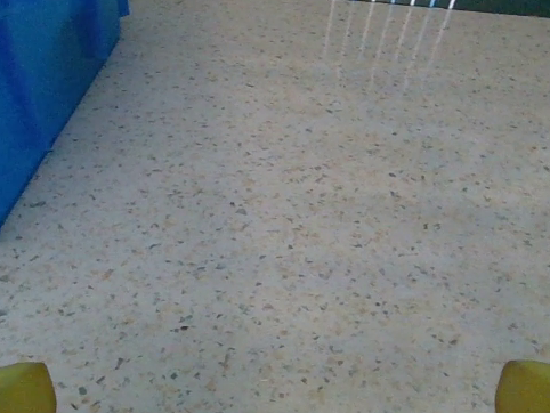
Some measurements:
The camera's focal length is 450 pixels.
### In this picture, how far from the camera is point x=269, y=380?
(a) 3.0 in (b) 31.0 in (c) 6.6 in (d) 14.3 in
c

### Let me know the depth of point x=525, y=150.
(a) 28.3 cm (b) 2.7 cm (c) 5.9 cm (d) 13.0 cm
a

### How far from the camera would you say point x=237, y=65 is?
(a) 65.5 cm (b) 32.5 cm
b

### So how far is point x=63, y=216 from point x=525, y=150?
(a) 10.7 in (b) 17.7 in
a

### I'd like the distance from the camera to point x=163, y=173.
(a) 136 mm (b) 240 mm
b

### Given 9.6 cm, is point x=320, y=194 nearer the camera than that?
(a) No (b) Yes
a

